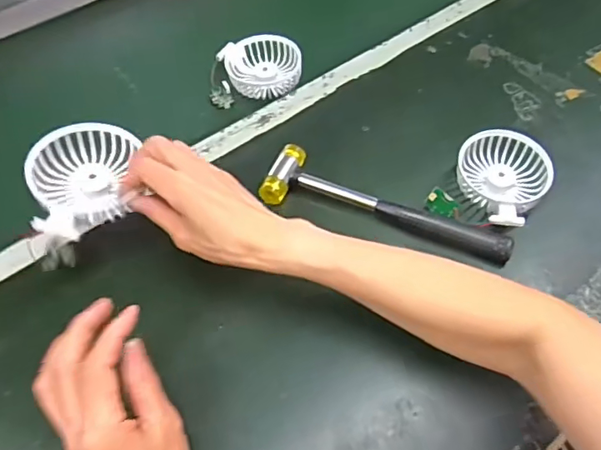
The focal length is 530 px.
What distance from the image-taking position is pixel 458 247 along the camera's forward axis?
477 mm

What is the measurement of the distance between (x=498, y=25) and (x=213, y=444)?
1.881 ft

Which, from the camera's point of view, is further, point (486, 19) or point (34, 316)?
point (486, 19)

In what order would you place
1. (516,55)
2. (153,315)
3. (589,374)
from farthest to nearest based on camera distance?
(516,55) > (153,315) > (589,374)

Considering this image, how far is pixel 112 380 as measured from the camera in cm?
34.5

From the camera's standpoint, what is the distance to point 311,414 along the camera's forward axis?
41.1cm

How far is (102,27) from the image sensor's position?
0.802 m

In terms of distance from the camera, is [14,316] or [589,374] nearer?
[589,374]

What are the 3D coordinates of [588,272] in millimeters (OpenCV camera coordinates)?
(267, 43, 463)

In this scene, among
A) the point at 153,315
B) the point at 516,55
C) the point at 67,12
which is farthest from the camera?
the point at 67,12

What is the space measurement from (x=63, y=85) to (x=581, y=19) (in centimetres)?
71.2

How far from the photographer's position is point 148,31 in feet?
2.763

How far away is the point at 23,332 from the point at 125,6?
1.789 feet

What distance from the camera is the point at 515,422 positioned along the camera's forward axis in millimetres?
402

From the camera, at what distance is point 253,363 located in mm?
433

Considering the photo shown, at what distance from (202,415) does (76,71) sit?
1.893 feet

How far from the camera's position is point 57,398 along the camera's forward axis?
13.72 inches

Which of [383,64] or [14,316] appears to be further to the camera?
[383,64]

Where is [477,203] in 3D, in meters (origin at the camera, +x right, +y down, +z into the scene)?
(0.174, -0.021, 0.499)

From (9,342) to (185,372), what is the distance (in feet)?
0.487

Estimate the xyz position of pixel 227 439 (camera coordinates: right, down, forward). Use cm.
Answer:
(-5.2, 15.8, 40.8)

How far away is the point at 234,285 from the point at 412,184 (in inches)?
7.74

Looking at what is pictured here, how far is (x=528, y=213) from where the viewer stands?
19.33 inches
